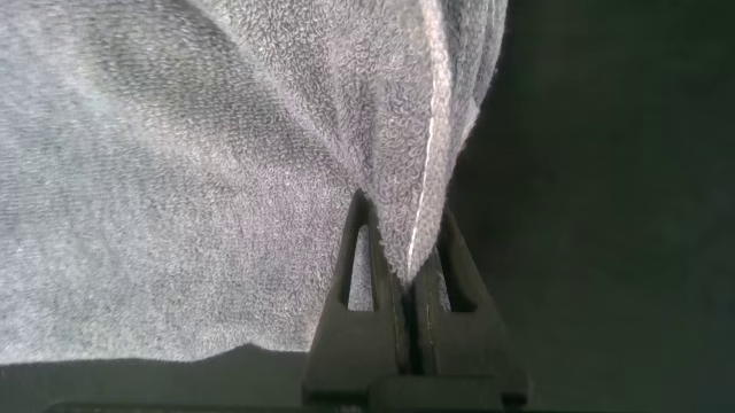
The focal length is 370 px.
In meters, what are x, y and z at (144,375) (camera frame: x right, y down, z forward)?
(-0.109, 0.081, 0.182)

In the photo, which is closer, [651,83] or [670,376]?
[651,83]

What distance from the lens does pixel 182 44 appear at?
136 millimetres

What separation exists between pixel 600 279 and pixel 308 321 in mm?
136

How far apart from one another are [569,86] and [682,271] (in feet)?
0.34

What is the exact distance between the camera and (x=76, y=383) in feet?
0.60

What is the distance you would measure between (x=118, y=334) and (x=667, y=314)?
10.35 inches

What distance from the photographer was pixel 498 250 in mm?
171

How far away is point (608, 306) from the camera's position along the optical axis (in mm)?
176

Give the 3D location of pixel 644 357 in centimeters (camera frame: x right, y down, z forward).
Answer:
(13.8, 7.2, 18.1)

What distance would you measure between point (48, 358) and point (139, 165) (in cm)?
11.1

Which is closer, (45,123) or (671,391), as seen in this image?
(45,123)

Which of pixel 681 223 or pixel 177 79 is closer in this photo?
pixel 177 79

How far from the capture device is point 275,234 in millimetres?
157

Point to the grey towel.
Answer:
[172,172]

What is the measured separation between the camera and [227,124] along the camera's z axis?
0.15 metres

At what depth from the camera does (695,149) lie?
0.16 meters

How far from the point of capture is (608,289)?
17.4 centimetres
